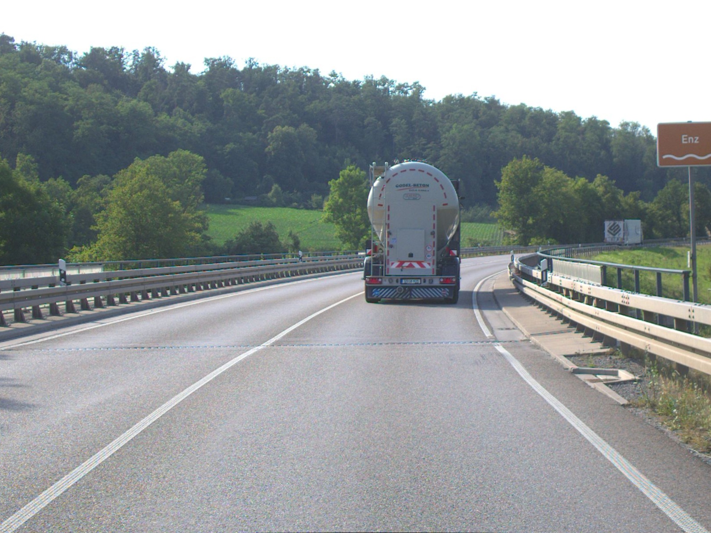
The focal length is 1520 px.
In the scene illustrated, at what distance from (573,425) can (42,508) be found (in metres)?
5.45

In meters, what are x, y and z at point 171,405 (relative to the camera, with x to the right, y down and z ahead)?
(-1.69, 1.27, 14.04)

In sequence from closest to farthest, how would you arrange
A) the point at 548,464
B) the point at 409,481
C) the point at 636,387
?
1. the point at 409,481
2. the point at 548,464
3. the point at 636,387

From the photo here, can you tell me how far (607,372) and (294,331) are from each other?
859 centimetres

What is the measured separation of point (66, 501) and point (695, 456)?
4.64 metres

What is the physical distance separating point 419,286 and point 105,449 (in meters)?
28.9

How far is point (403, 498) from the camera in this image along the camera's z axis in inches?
361

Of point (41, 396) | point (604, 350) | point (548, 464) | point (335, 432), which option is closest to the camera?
point (548, 464)

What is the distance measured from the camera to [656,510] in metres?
8.67

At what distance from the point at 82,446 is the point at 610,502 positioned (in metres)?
4.16

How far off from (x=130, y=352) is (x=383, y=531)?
42.8 ft

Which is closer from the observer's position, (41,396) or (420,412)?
(420,412)

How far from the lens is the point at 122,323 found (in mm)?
27761

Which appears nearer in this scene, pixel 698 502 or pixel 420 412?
pixel 698 502

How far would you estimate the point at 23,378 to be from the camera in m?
16.6

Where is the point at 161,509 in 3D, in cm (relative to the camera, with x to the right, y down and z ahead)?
(-111, 138, 873)

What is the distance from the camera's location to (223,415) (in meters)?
13.3

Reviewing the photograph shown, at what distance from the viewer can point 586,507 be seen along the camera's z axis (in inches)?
348

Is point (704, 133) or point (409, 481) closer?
point (409, 481)

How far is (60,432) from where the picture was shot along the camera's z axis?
1200cm

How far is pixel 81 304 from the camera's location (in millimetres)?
32680

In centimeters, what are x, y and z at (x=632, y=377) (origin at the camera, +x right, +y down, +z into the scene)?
(324, 129, 1781)

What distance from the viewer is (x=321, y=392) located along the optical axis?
15.4 metres
